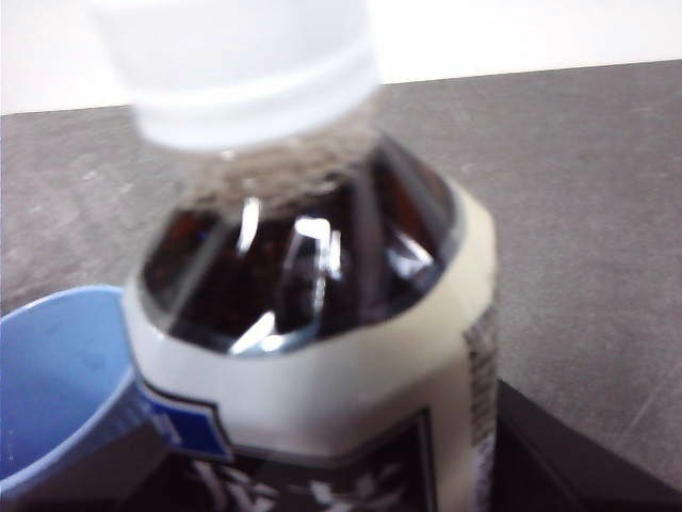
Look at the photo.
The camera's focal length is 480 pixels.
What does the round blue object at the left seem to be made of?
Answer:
Probably plastic
closest to cam between the surface at [348, 173] and the bottle located at [320, 320]?
Answer:
The bottle located at [320, 320]
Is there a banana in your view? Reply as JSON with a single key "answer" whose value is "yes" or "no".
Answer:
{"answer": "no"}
Would you say the surface at [20, 280] lies more than 50 centimetres from where the camera is? Return a boolean.
Answer:
False
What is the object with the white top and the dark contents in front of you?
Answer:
It is a bottle of dark liquid with a pale label around it.
